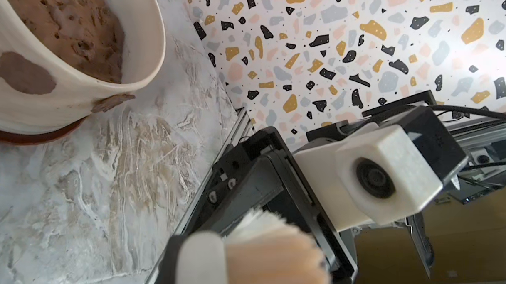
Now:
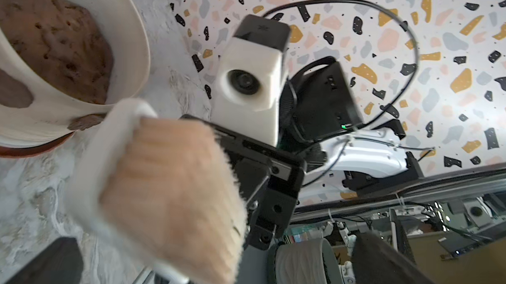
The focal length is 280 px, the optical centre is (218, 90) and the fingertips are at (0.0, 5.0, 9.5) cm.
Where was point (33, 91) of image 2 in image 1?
[55, 75]
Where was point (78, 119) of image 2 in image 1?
[101, 101]
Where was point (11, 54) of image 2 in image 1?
[28, 36]
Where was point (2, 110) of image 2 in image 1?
[22, 98]
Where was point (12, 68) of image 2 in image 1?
[30, 52]
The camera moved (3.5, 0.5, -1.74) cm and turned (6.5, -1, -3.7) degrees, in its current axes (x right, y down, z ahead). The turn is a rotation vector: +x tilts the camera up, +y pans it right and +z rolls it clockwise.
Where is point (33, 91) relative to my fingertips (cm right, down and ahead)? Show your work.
In image 1: (55, 75)
Lens distortion: small
Corrected for the turn = (55, 75) rotated by (-6.5, 1, 3.7) degrees = (62, 97)
Shift in x = 62 − 33 = 29 px
Pixels from centre = 62 − 218 = -156 px
Depth = (focal length × move right − pixels from centre × move ahead) / shift = (280 × 3.5 − (-156) × (-1.74)) / 29 = (980 − 271.44) / 29 = 708.56 / 29 = 24.4 cm
Right of the camera = (x − centre x) × depth / focal length = (33 − 218) × 24.4 / 280 = -16.1 cm
Down from the camera = (y − centre y) × depth / focal length = (91 − 90) × 24.4 / 280 = 0.1 cm
From the fingertips = (right, down, depth) − fingertips = (-16.1, 0.1, 24.4) − (0.0, 5.0, 9.5) = (-16.1, -4.9, 14.9) cm
Between the fingers? no
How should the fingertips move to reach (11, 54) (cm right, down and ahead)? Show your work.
In image 1: (28, 36)
Lens distortion: small
Corrected for the turn = (28, 36) rotated by (-6.5, 1, 3.7) degrees = (41, 57)
Shift in x = 41 − 11 = 30 px
Pixels from centre = 41 − 218 = -177 px
Depth = (focal length × move right − pixels from centre × move ahead) / shift = (280 × 3.5 − (-177) × (-1.74)) / 30 = (980 − 307.98) / 30 = 672.02 / 30 = 22.4 cm
Right of the camera ≈ -16.5 cm
Down from the camera ≈ -2.7 cm
From the fingertips = (right, down, depth) − fingertips = (-16.5, -2.7, 22.4) − (0.0, 5.0, 9.5) = (-16.5, -7.7, 12.9) cm
Between the fingers? no
